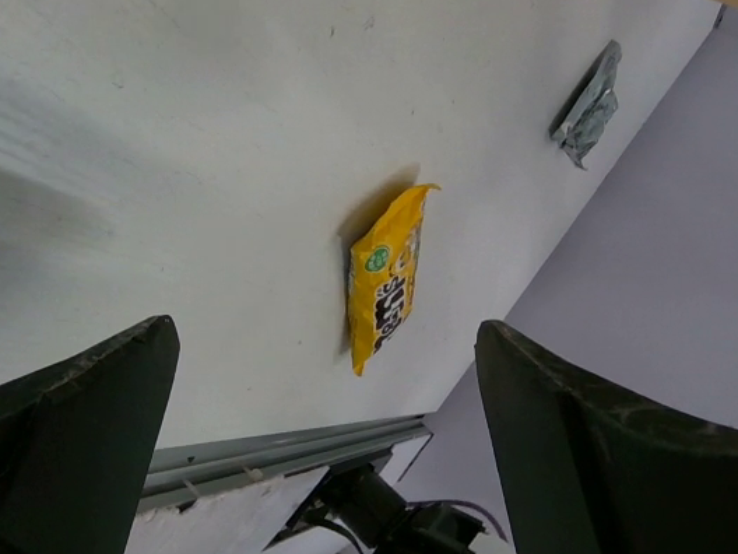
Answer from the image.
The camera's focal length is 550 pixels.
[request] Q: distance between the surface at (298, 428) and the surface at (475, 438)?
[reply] approx. 51.8cm
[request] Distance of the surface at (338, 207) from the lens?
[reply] approx. 25.5cm
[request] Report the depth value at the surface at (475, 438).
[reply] approx. 84.1cm
